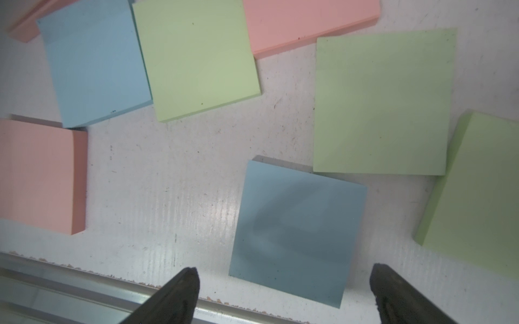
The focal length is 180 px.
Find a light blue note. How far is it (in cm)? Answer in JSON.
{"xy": [301, 211], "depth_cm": 11.4}
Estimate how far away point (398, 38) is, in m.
0.107
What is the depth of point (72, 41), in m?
0.137
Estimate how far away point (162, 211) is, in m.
0.138
